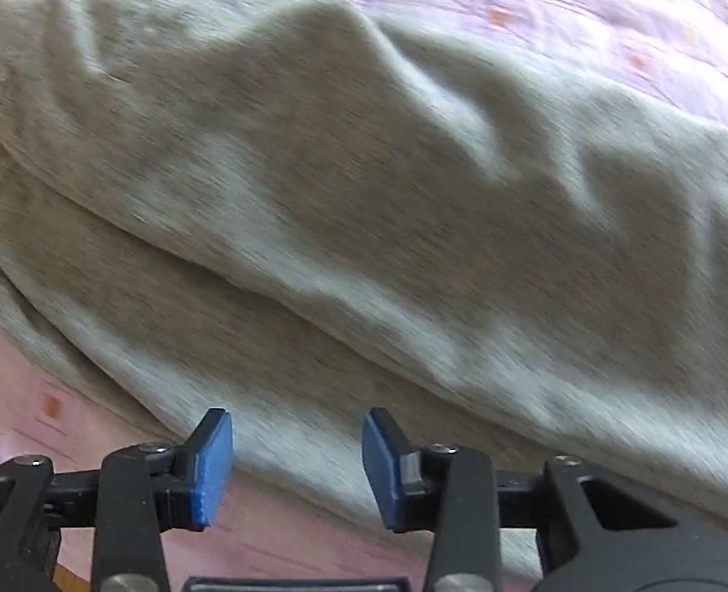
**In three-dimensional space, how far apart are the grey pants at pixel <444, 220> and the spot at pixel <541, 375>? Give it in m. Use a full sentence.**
The distance from the grey pants at pixel <444, 220> to the spot at pixel <541, 375> is 0.072 m.

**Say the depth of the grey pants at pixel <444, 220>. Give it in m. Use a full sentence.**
Along the camera's viewing axis, the grey pants at pixel <444, 220> is 0.220 m out.

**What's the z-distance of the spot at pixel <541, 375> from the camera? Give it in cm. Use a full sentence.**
In this image, the depth of the spot at pixel <541, 375> is roughly 21.6 cm.

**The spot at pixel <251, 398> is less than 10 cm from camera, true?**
No.

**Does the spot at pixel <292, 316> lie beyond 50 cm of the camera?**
No.

